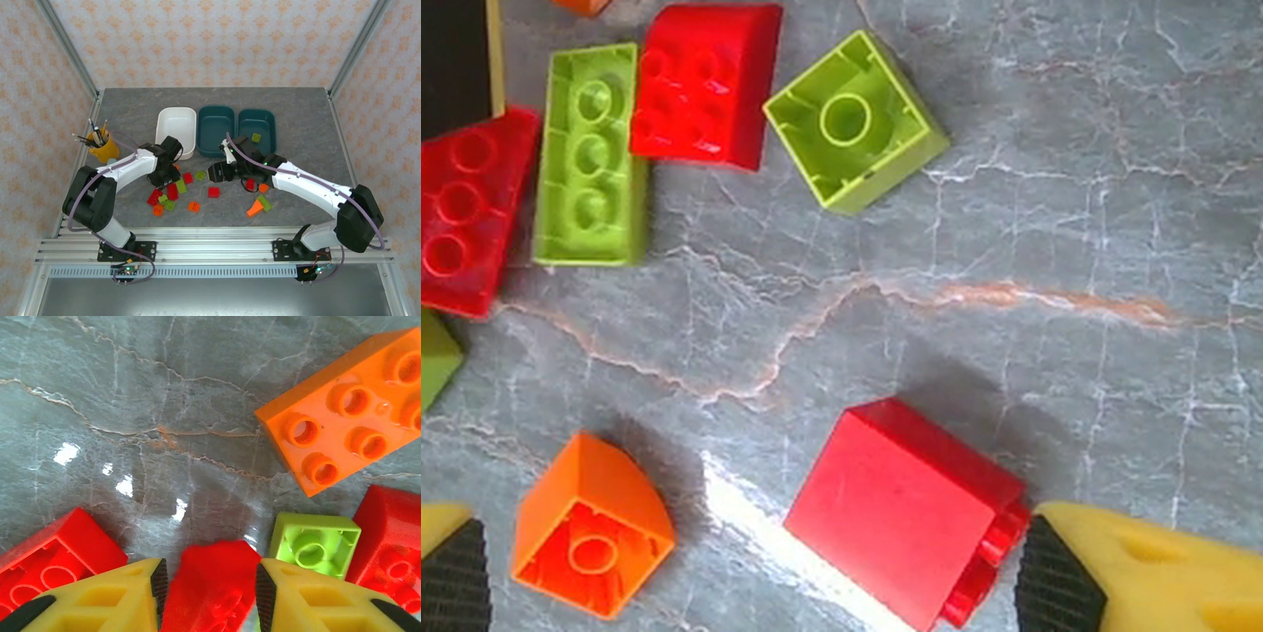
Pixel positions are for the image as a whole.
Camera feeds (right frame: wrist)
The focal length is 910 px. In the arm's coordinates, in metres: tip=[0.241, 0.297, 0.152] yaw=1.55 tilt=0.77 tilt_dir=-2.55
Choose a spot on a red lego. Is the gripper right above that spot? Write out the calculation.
Red lego: pixel (909, 507)
Going straight down, the gripper lands at: (1032, 435)
Error right in the image ≈ -0.020 m
Error up in the image ≈ -0.012 m
Image right, in the arm's axes = (cos(yaw), sin(yaw)) = (cos(1.55), sin(1.55)) = (0.021, 1.000)
Image up, in the arm's axes = (-sin(yaw), cos(yaw)) = (-1.000, 0.021)
Move = error right × image right + error up × image up = -0.020 × (0.021, 1.000) + (-0.012) × (-1.000, 0.021) = (0.012, -0.020) m
Target = tip + move = (0.241, 0.297) + (0.012, -0.020) = (0.253, 0.277) m
Distance to move = √(0.012² + (-0.020)²) = 0.023 m
Lined up (within 0.02 m)? 0.023 ≥ 0.02, so no
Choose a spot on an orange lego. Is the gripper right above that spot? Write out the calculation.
Orange lego: pixel (591, 521)
Going straight down, the gripper lands at: (1032, 435)
Error right in the image ≈ -0.110 m
Error up in the image ≈ -0.025 m
Image right, in the arm's axes = (cos(yaw), sin(yaw)) = (cos(1.55), sin(1.55)) = (0.021, 1.000)
Image up, in the arm's axes = (-sin(yaw), cos(yaw)) = (-1.000, 0.021)
Move = error right × image right + error up × image up = -0.110 × (0.021, 1.000) + (-0.025) × (-1.000, 0.021) = (0.023, -0.111) m
Target = tip + move = (0.241, 0.297) + (0.023, -0.111) = (0.264, 0.186) m
Distance to move = √(0.023² + (-0.111)²) = 0.113 m
Lined up (within 0.02 m)? 0.113 ≥ 0.02, so no
